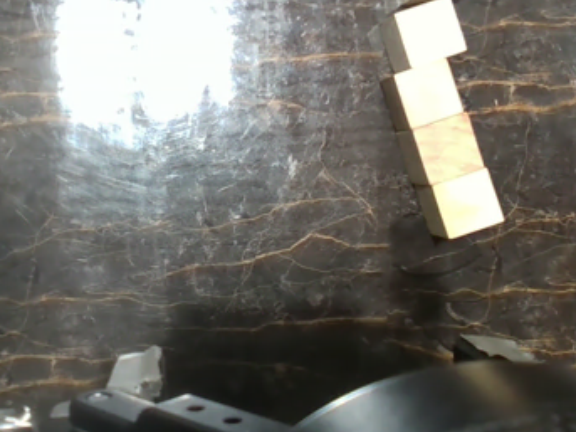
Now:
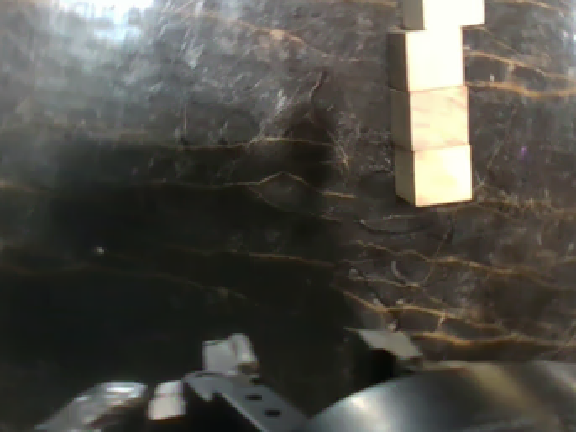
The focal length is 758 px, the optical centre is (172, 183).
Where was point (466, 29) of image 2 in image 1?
[452, 60]
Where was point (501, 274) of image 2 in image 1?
[563, 295]
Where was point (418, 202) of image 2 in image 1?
[451, 234]
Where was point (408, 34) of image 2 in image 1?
[396, 76]
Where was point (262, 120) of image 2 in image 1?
[279, 187]
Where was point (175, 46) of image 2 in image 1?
[181, 135]
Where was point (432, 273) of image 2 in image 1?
[491, 307]
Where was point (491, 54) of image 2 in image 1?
[489, 80]
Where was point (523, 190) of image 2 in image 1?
[560, 205]
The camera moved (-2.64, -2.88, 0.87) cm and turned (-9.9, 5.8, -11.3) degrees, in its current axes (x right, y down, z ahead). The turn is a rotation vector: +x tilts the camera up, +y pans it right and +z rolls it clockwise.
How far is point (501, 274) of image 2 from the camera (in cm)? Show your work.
Same point in image 1: (563, 295)
Lens distortion: small
Corrected for the turn = (563, 295) rotated by (9.9, -5.8, 11.3) degrees = (450, 224)
Shift in x = 450 - 501 = -51 px
Pixels from centre = 450 - 172 = 278 px
Depth = (focal length * move right - pixels from centre * move ahead) / shift = (758 * (-2.64) - 278 * 0.87) / (-51) = (-2001.12 - 241.86) / (-51) = -2242.98 / (-51) = 44.0 cm
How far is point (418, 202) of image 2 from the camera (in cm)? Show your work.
Same point in image 1: (451, 234)
Lens distortion: small
Corrected for the turn = (451, 234) rotated by (9.9, -5.8, 11.3) degrees = (364, 149)
Shift in x = 364 - 418 = -54 px
Pixels from centre = 364 - 172 = 192 px
Depth = (focal length * move right - pixels from centre * move ahead) / shift = (758 * (-2.64) - 192 * 0.87) / (-54) = (-2001.12 - 167.04) / (-54) = -2168.16 / (-54) = 40.2 cm
